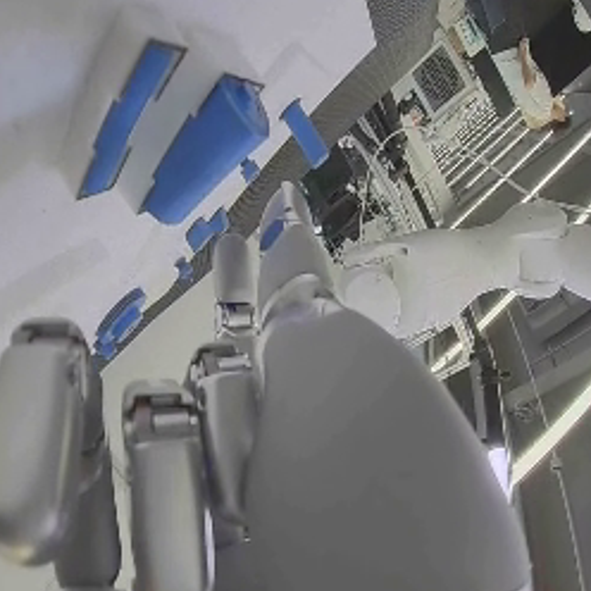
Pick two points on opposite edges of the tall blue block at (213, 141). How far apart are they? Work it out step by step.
Physical size ≈ 6.4 cm
Endpoints: (155, 215), (255, 91)
Size in the image = sqrt((255 - 155)^2 + (215 - 91)^2) = 159 px
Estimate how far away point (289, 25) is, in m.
0.134
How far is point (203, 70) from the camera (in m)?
0.094
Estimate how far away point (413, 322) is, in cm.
40.6
